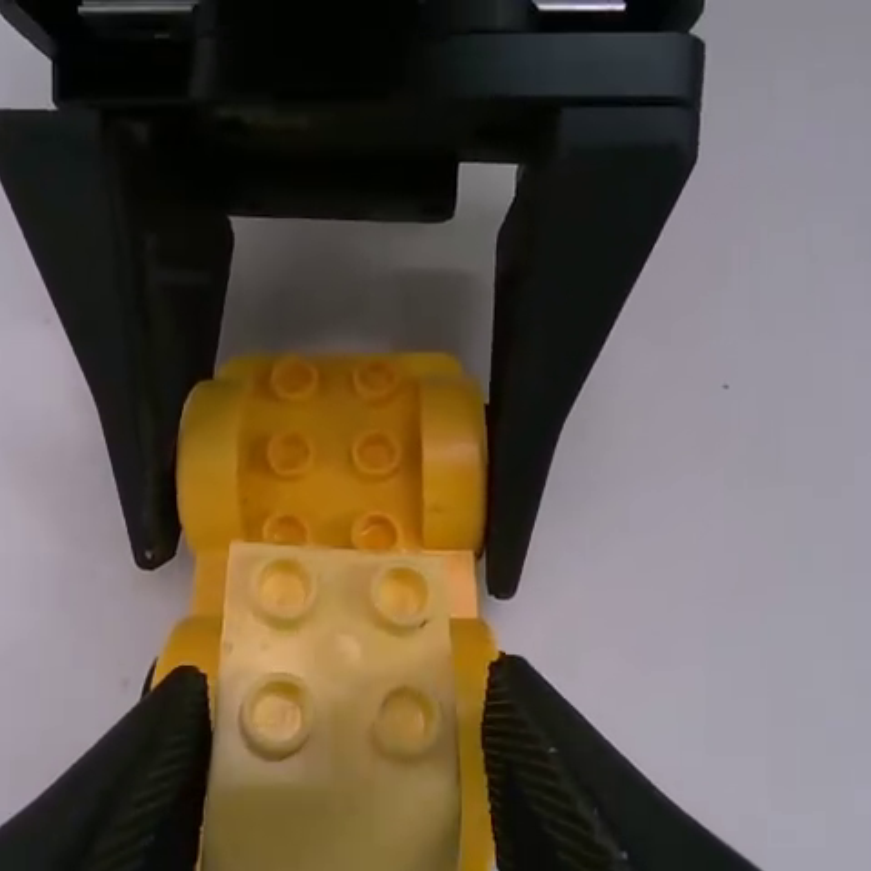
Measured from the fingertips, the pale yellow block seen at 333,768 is 11 mm away.
